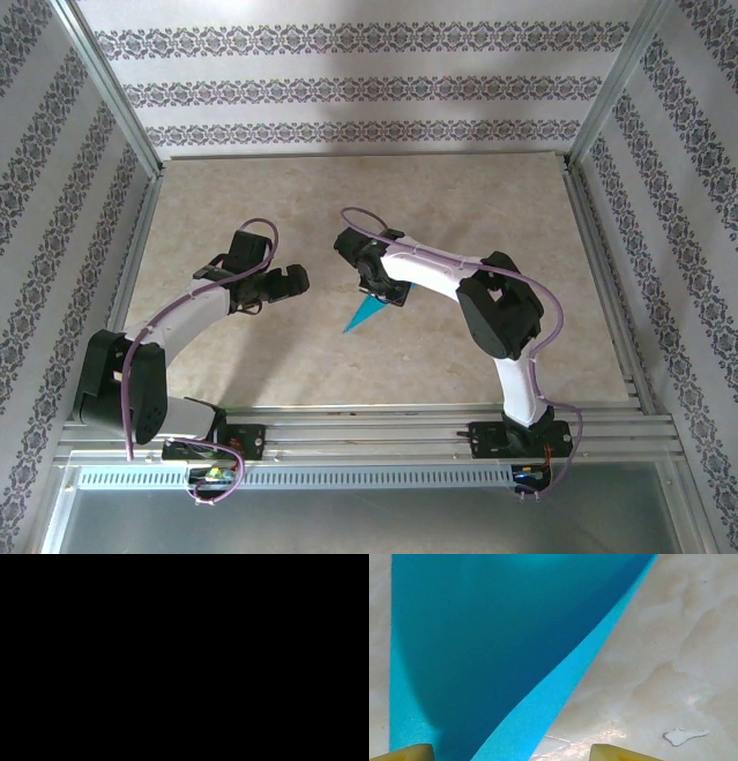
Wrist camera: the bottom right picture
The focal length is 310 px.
- How far do you have to raise or lower the gripper, in its own frame, to point straight at the paper plane @ <488, 639>? [cm]
- up: 3 cm
- How far does the hand need to go straight ahead to be even with the paper plane @ <488, 639>? [cm]
- around 3 cm
